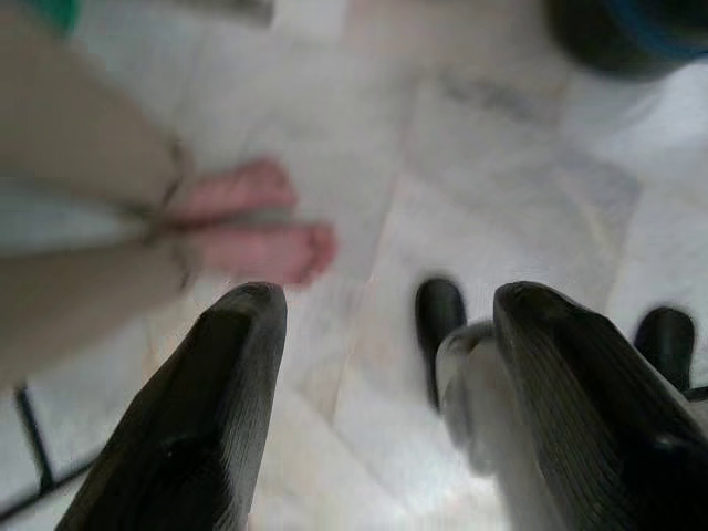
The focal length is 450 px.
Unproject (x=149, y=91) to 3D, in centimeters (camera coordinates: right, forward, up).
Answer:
(-33.1, 71.4, 28.0)

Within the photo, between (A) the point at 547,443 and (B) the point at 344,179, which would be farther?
(B) the point at 344,179

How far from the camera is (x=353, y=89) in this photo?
25.22 inches

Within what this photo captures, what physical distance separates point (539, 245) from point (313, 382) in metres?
0.377

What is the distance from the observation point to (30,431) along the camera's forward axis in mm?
532

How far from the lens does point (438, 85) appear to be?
0.627 m

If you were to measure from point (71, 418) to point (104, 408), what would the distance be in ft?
0.210

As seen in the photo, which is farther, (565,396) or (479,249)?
(479,249)

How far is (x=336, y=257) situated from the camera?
2.134 feet

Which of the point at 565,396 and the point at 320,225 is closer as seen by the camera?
the point at 565,396

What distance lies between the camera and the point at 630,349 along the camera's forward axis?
0.068 metres

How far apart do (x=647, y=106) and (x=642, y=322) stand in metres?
0.292

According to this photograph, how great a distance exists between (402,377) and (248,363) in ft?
1.965

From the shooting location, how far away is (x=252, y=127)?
2.176 feet

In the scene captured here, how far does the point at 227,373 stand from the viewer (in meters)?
0.064

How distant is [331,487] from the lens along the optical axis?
66.5 centimetres

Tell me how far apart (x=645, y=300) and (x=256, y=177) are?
55.6 cm

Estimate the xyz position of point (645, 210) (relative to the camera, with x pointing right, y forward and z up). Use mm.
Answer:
(390, 597, 74)

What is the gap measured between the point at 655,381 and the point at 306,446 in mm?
666

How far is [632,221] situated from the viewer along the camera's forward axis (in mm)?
599

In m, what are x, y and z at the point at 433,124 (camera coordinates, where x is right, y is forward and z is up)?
(0.108, 0.629, 0.199)
